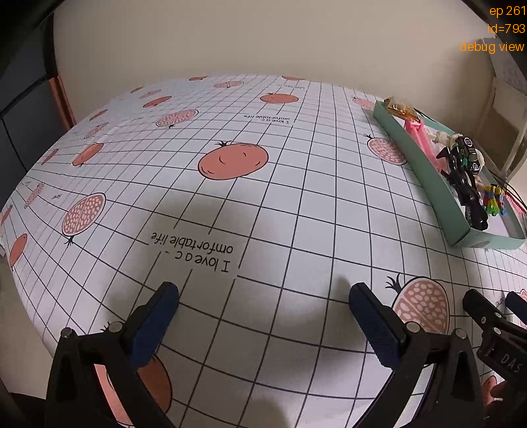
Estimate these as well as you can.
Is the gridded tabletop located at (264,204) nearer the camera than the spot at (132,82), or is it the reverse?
The gridded tabletop located at (264,204)
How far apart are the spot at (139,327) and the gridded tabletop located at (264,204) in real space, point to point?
12 centimetres
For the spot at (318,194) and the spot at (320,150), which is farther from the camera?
The spot at (320,150)
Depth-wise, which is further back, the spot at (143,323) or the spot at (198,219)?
The spot at (198,219)
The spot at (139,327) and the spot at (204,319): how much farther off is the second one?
4 centimetres
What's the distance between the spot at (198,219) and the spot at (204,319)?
7 centimetres
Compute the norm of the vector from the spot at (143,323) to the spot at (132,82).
93 centimetres
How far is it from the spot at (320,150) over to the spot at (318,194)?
7 centimetres
